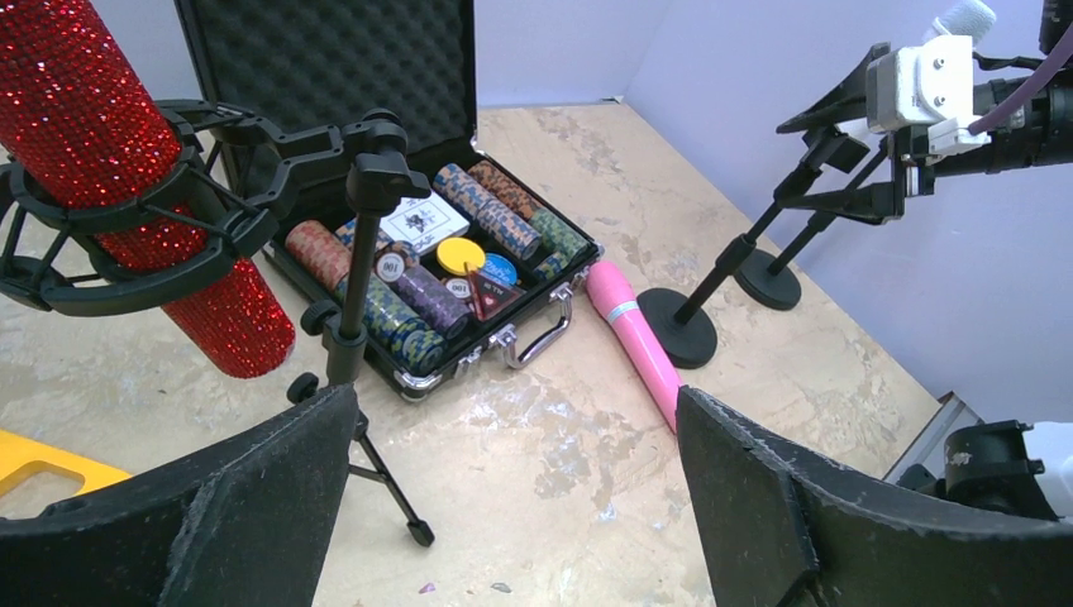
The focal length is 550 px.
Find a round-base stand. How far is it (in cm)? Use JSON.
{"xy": [687, 340], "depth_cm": 61.2}
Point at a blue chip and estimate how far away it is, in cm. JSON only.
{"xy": [497, 268], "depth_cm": 57.4}
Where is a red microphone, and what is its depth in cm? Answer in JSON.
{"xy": [87, 135], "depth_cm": 14.7}
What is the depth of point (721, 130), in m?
0.914
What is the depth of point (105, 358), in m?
0.392
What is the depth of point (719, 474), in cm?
11.3
